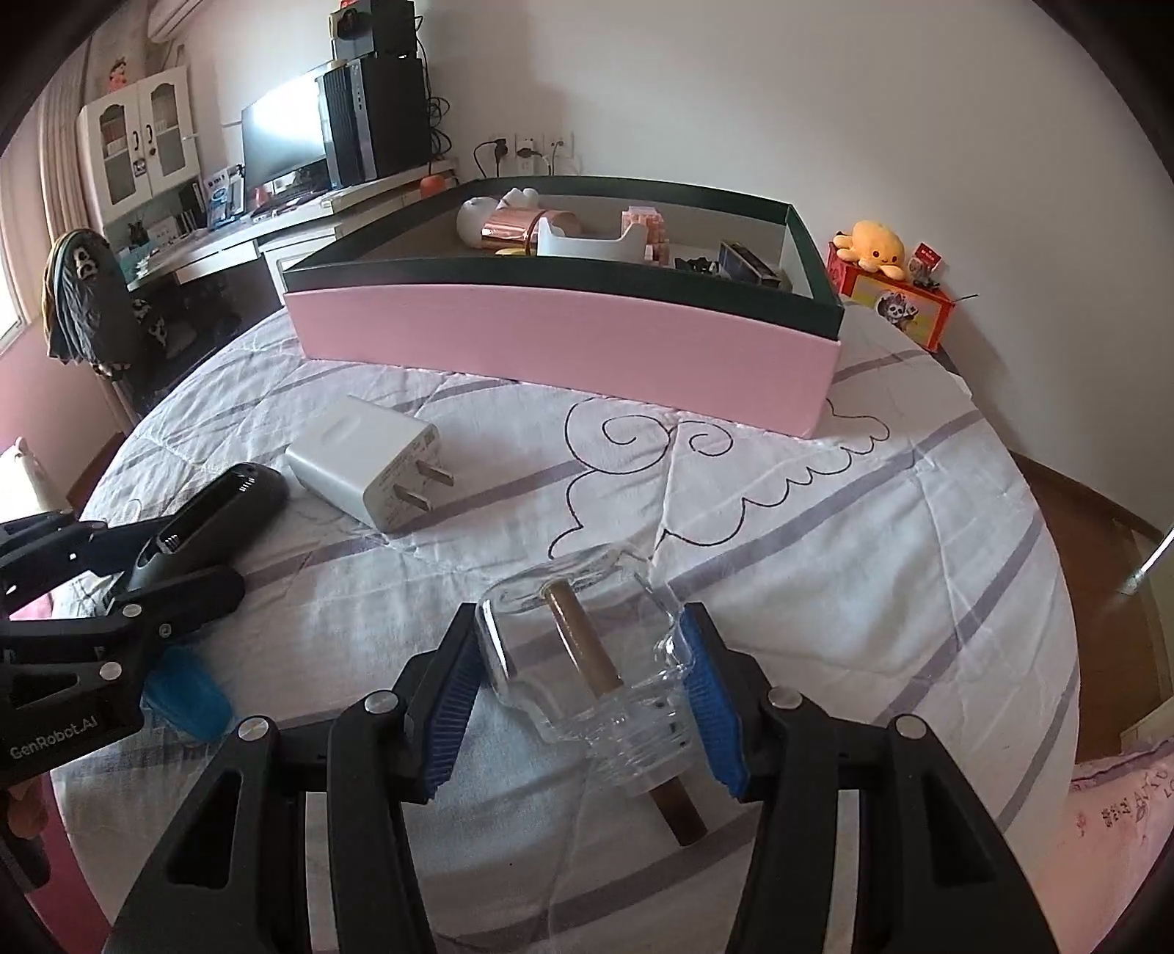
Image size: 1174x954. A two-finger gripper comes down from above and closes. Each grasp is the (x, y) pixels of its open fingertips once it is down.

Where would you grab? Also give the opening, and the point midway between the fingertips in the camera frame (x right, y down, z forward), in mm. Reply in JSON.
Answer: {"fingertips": [[307, 536], [429, 414]], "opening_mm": 69, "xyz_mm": [-76, -12, 154]}

